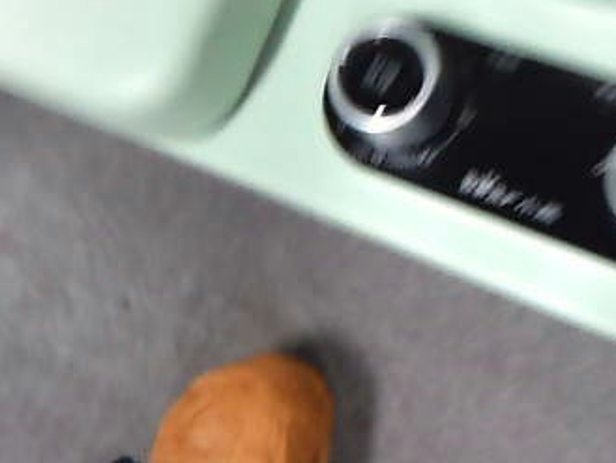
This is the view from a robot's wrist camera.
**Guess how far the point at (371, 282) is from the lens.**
Approximately 31.1 centimetres.

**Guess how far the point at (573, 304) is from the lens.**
Approximately 22.9 centimetres.

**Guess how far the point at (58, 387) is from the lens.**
Approximately 35.3 centimetres.

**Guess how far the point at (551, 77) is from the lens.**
Approximately 24.1 centimetres.

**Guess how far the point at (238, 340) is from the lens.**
Approximately 32.7 centimetres.

